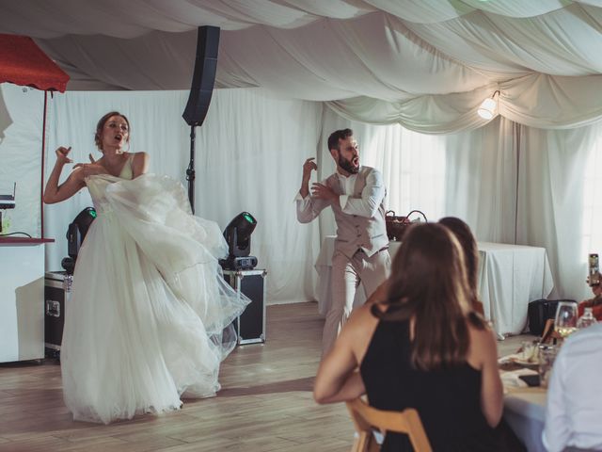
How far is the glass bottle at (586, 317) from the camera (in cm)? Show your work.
Endpoints: (586, 307), (586, 327)
Actual size ≈ 6.7 cm
Size in the image = 327 - 307 = 20 px
Focal length ≈ 850 px
Depth = focal length · actual size / size in the image = 850 · 6.7 / 20 = 284.8 cm
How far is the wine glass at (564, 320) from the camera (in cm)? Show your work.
Endpoints: (569, 301), (563, 338)
Actual size ≈ 12.7 cm
Size in the image = √((569 - 563)² + (338 - 301)²) = 37 px
Depth = focal length · actual size / size in the image = 850 · 12.7 / 37 = 291.8 cm
